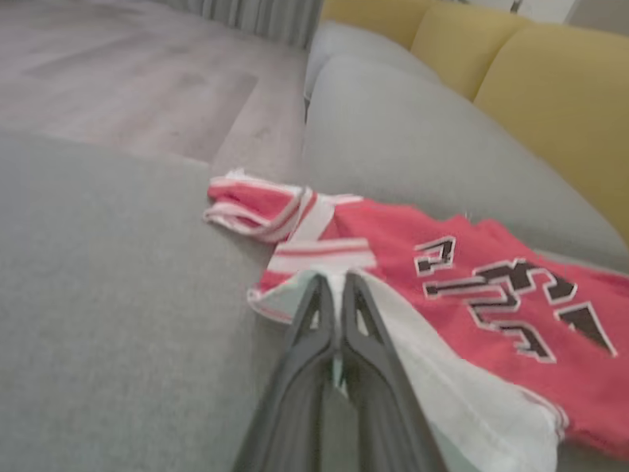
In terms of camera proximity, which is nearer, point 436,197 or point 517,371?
point 517,371

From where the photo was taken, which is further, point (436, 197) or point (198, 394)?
point (436, 197)

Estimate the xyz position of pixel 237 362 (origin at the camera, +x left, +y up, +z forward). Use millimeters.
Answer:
(38, -62, 189)

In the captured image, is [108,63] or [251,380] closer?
[251,380]

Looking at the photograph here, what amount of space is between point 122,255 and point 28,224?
62 mm

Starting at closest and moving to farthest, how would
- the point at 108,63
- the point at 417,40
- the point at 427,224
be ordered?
1. the point at 427,224
2. the point at 108,63
3. the point at 417,40

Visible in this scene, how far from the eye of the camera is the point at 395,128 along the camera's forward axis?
723 millimetres

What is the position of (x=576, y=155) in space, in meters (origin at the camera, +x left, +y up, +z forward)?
(-0.625, 0.193, 0.896)

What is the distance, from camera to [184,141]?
4.159ft

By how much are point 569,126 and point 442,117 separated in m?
0.362

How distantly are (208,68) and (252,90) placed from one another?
0.299 meters

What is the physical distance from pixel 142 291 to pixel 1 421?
84 millimetres

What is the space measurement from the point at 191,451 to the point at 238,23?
3681 millimetres

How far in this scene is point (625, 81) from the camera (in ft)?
2.696

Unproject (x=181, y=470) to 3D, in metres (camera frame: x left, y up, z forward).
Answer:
(0.051, -0.089, 0.144)

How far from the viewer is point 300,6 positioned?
127.10 inches

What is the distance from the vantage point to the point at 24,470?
0.434 feet

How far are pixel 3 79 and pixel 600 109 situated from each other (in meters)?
1.729

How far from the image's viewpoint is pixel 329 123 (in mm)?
807

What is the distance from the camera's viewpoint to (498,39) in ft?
4.809

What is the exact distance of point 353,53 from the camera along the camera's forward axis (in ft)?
4.897

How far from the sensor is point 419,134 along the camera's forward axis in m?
0.715

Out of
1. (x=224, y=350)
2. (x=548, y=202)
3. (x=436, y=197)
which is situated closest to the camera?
(x=224, y=350)
